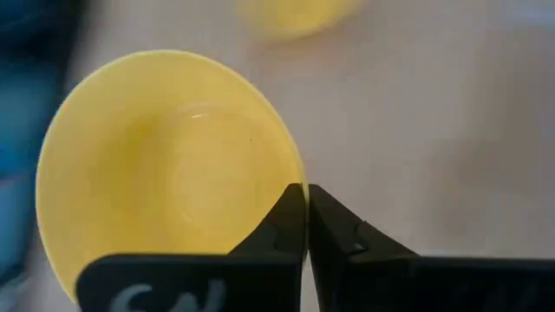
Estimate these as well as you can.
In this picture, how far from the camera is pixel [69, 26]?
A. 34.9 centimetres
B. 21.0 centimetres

A. 34.9 centimetres

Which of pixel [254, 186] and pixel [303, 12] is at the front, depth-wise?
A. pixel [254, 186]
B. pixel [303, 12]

A. pixel [254, 186]

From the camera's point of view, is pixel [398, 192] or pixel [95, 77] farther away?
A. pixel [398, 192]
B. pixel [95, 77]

A. pixel [398, 192]

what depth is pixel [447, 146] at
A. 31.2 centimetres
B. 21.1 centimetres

A. 31.2 centimetres

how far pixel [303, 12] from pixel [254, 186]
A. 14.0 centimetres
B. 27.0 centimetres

B. 27.0 centimetres

